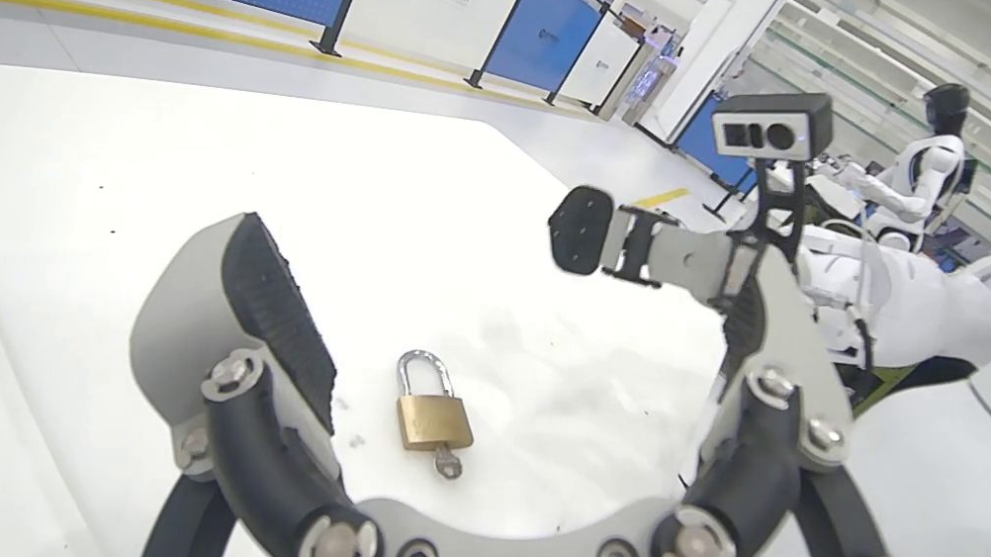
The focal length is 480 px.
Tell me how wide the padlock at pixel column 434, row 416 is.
46 millimeters
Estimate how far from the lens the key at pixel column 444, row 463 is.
291 millimeters
